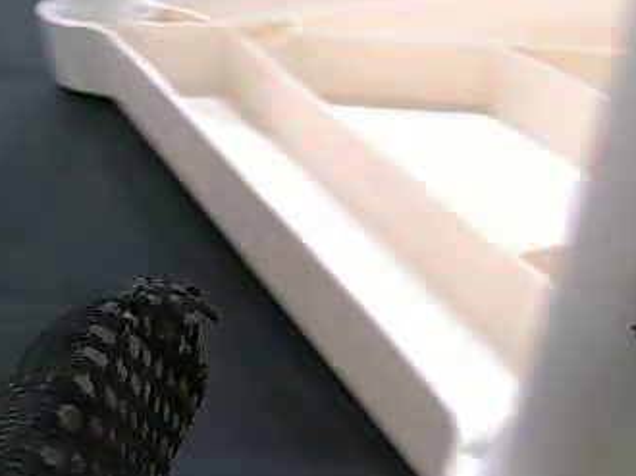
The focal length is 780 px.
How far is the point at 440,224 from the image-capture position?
0.211 metres

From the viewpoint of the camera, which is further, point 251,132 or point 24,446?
point 251,132

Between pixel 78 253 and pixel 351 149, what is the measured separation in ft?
0.296

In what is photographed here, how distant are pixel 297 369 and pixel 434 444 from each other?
4.9 cm

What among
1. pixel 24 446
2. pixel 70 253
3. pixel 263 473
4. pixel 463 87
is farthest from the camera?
pixel 463 87

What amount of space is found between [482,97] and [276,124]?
101 millimetres

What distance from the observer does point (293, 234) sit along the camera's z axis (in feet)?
0.671

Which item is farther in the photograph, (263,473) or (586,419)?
(263,473)

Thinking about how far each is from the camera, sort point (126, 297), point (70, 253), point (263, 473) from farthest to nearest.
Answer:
point (70, 253)
point (263, 473)
point (126, 297)

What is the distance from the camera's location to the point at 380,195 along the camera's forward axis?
235 mm

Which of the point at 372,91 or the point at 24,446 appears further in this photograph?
the point at 372,91

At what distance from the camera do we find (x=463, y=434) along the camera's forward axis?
0.145 metres

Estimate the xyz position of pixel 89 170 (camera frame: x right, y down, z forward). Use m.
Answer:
(-0.081, -0.024, 0.285)

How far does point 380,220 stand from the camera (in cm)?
23.4

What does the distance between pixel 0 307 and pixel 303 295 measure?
0.087 meters

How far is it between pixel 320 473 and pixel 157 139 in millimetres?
157

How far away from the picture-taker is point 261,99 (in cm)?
29.6

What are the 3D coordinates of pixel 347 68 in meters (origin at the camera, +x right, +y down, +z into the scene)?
(0.013, -0.072, 0.334)

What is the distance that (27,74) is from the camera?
35.0cm

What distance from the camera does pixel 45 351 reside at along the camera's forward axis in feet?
0.251

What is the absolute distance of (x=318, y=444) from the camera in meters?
0.181

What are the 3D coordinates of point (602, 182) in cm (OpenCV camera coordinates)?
(3.8, -0.7, 10.3)

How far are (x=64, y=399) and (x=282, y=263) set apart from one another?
0.146 metres
